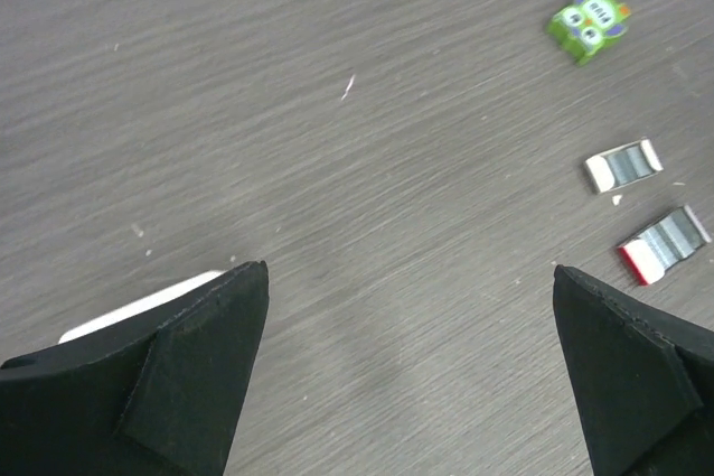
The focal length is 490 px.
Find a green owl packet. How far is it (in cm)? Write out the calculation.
Position in the image: (586, 26)
Edges: (572, 3), (611, 45)
Span in pixels = √((611 − 572)² + (45 − 3)²) = 57 px
Actual span ≈ 5.1 cm
Distance = focal length × actual span ÷ span in pixels = 490 × 5.1 ÷ 57 = 43.8 cm
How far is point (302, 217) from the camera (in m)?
0.353
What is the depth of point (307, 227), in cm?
35.2
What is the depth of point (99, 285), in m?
0.317
